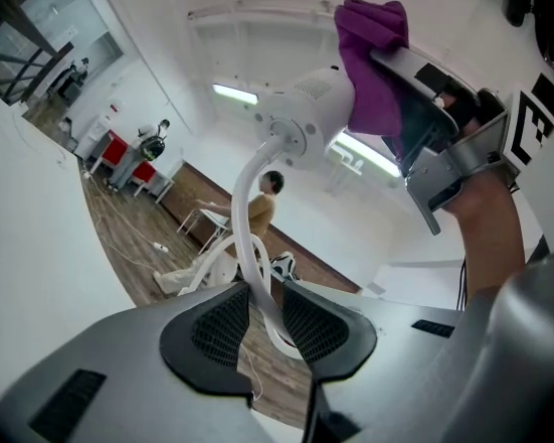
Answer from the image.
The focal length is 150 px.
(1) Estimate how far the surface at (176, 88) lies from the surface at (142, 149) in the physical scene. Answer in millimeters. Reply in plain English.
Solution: The segment joining the surface at (142, 149) and the surface at (176, 88) has a length of 1925mm.
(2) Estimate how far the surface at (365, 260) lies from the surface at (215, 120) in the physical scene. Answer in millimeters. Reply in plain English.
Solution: The segment joining the surface at (215, 120) and the surface at (365, 260) has a length of 5746mm.
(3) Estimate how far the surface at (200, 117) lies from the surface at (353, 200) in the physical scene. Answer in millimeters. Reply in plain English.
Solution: The segment joining the surface at (353, 200) and the surface at (200, 117) has a length of 4723mm.
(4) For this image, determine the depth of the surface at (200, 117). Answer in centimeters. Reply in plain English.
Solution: The camera sees the surface at (200, 117) at a depth of 345.4cm.
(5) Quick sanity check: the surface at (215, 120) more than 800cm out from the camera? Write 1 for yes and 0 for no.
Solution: 0
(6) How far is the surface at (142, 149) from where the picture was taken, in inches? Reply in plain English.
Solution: From the viewpoint of this photo, the surface at (142, 149) is 75.0in away.
